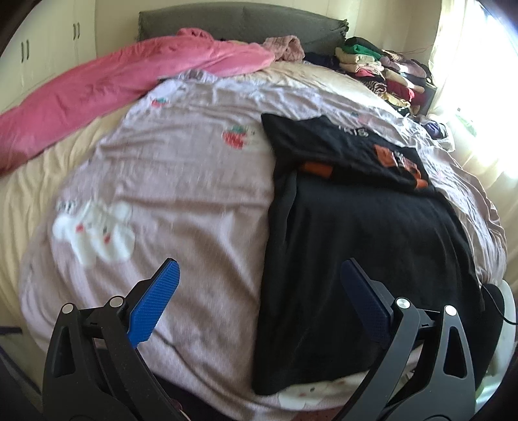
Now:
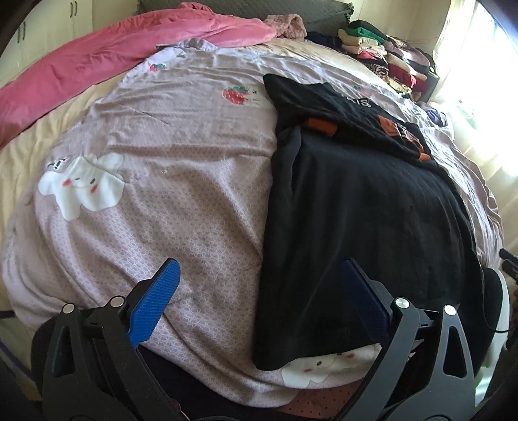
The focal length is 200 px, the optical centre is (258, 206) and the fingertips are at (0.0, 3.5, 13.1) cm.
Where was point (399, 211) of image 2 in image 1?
[392, 250]
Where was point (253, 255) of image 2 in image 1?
[252, 304]
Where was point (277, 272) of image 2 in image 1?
[272, 317]
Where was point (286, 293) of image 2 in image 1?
[280, 334]
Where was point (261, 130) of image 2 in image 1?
[259, 177]
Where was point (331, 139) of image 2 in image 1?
[326, 181]
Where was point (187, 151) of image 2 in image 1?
[190, 204]
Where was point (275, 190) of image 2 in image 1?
[271, 243]
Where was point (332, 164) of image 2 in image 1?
[325, 213]
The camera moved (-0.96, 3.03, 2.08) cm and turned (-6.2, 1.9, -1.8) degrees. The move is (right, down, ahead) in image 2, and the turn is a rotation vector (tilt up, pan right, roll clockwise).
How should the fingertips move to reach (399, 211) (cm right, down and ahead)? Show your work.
Same point in image 1: (392, 250)
Lens distortion: too large to triangulate
Depth ≈ 19.1 cm
Right of the camera ≈ 16.6 cm
Down from the camera ≈ 0.7 cm
Offset = (right, down, depth) − fingertips = (16.6, 0.7, 19.1) − (0.0, 3.5, 13.1) = (16.6, -2.8, 6.0) cm
Is that point where the fingertips would close? no
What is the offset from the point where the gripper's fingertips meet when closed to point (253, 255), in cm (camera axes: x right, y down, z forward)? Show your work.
Same point in image 1: (252, 304)
Lens distortion: too large to triangulate
Depth ≈ 14.7 cm
Right of the camera = (x − centre x) × depth ÷ focal length = (253 − 258) × 14.7 ÷ 200 = -0.4 cm
Down from the camera = (y − centre y) × depth ÷ focal length = (255 − 206) × 14.7 ÷ 200 = 3.6 cm
Offset = (right, down, depth) − fingertips = (-0.4, 3.6, 14.7) − (0.0, 3.5, 13.1) = (-0.4, 0.1, 1.6) cm
Is that point where the fingertips would close? no
